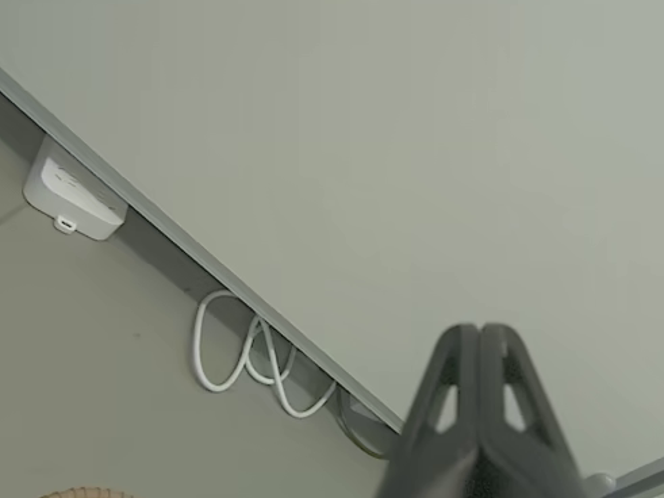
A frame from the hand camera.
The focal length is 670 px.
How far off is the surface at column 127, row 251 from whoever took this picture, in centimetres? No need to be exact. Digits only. 81
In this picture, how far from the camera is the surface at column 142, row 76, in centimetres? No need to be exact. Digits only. 69
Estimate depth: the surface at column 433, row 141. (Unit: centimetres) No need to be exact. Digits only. 65
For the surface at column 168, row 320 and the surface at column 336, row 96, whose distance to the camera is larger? surface at column 168, row 320
